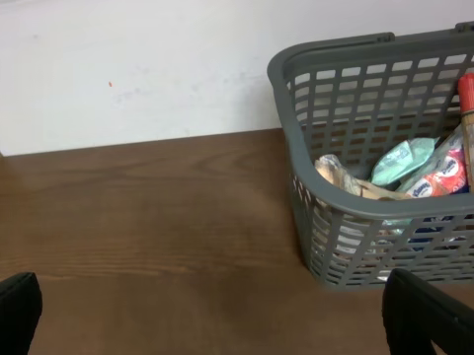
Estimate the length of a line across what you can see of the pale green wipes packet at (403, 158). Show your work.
Physical size ≈ 4.7 cm
Opposite edges: (395, 146), (411, 171)
Size in pixels = √((411 − 395)² + (171 − 146)²) = 30 px
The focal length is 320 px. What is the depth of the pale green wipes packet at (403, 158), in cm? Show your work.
Depth = focal length × physical size / size in pixels = 320 × 4.7 / 30 = 50.1 cm
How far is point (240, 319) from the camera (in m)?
0.484
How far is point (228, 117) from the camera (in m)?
0.735
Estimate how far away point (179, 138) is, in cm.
78.4
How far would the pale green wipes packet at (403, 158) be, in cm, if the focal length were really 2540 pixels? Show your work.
Depth = focal length × physical size / size in pixels = 2540 × 4.7 / 30 = 397.9 cm
